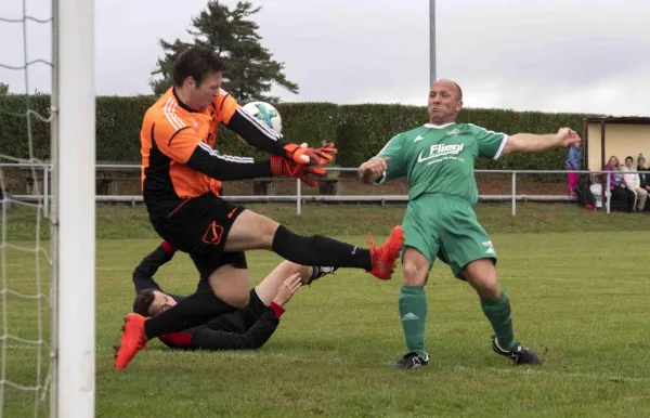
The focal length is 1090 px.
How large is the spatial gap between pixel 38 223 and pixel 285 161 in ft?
4.89

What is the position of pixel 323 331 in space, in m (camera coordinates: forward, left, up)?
(9.35, 0.01, -1.06)

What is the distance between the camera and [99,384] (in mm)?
6398

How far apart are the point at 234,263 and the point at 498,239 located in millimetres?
17069

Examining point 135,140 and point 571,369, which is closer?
point 571,369

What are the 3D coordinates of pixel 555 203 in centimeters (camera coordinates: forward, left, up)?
(2938, -622, 16)

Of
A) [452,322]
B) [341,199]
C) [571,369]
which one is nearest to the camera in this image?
[571,369]

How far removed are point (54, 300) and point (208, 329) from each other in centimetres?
333

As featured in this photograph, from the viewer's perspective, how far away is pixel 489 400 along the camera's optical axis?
232 inches

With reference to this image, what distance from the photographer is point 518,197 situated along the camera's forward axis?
2867cm

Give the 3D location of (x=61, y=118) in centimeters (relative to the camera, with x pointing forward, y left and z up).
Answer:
(483, 117, 40)

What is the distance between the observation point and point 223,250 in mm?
6652

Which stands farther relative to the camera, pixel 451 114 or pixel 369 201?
pixel 369 201

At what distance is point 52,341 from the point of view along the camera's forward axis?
16.1 ft

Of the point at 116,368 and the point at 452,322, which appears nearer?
the point at 116,368

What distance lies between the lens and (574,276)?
48.8 ft

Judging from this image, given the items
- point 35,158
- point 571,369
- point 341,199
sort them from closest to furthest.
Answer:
point 35,158, point 571,369, point 341,199

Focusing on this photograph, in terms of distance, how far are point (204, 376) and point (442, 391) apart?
1.54 meters

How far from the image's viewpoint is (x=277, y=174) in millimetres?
6453

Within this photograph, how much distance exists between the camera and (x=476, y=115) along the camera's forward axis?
3481 centimetres

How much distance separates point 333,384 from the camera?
20.9ft

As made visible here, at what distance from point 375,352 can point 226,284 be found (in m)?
1.57

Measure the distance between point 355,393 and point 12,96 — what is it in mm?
4391
